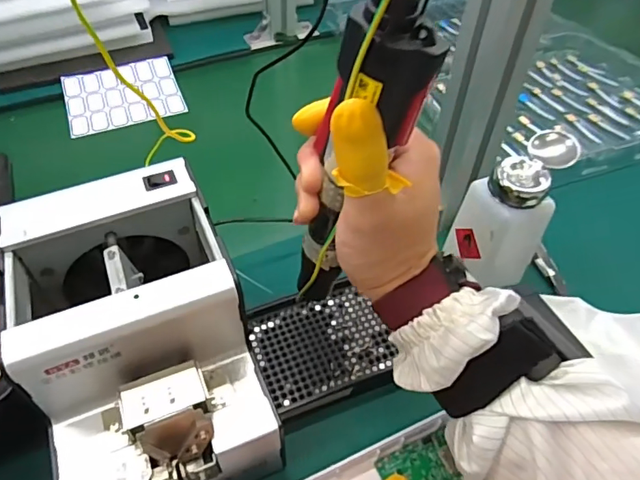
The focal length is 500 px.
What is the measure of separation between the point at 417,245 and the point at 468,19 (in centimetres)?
20.5

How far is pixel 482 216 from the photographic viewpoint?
1.300 feet

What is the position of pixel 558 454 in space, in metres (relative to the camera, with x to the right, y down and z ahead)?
(0.110, 0.100, 0.244)

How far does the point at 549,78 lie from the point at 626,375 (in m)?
0.458

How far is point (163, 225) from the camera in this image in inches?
13.15

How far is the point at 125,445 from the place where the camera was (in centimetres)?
27.5

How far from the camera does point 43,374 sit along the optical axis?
0.249m

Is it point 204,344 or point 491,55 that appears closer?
point 204,344

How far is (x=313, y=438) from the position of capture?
0.361m

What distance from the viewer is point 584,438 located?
0.244 metres

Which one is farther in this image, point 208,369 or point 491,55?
point 491,55

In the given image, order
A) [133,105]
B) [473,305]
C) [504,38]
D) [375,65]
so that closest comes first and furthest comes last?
[375,65]
[473,305]
[504,38]
[133,105]

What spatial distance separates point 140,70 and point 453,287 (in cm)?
61.8

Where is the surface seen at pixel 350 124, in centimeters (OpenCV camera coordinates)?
(1.3, -5.0, 21.4)

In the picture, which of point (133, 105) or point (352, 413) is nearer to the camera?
point (352, 413)

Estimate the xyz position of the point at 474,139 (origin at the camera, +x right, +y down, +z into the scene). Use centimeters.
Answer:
(12.9, -8.4, 42.5)

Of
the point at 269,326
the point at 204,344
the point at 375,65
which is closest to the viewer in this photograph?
the point at 375,65

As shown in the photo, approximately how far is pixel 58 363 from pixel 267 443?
0.138 meters

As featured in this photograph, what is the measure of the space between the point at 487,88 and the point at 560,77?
395mm

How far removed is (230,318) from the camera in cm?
28.7

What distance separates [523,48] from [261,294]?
0.924ft

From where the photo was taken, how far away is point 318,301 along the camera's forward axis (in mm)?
428

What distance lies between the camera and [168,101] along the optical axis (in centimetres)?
67.2
